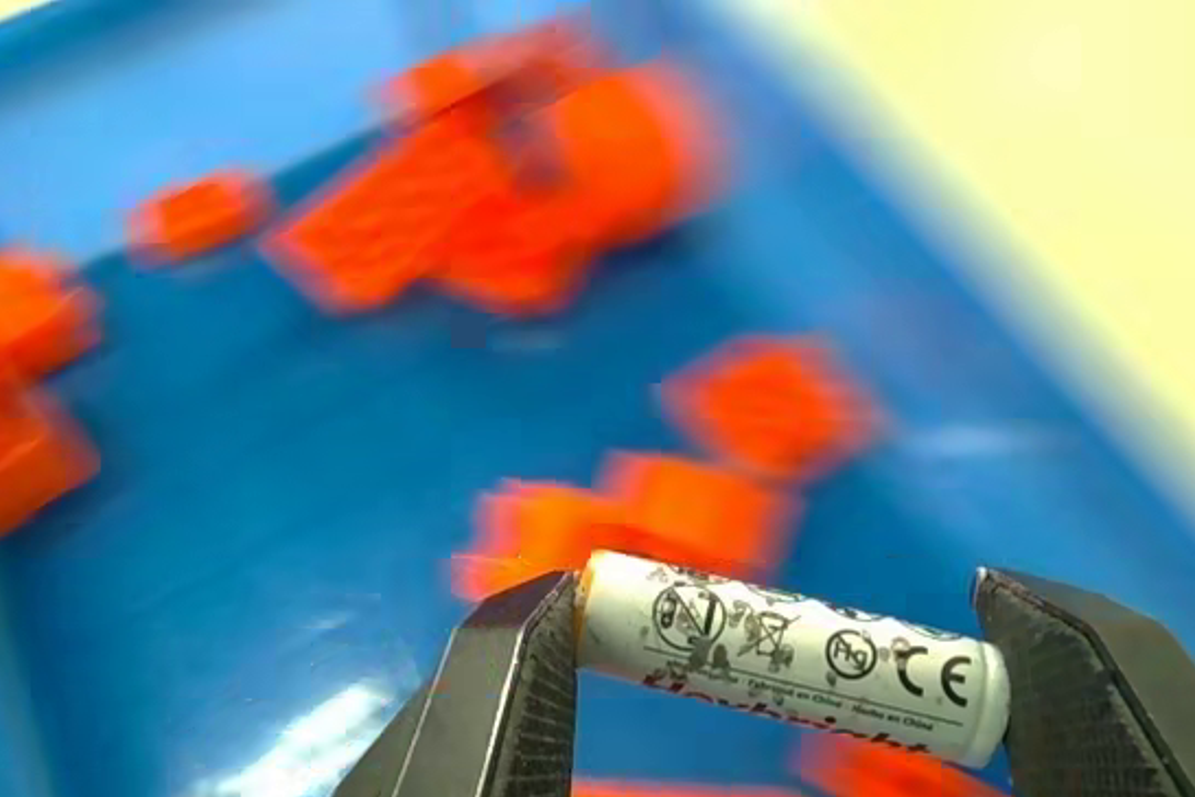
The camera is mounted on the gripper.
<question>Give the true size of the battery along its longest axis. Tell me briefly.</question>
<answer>My estimate is 47mm.</answer>
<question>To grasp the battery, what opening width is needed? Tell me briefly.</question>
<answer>14mm wide.</answer>
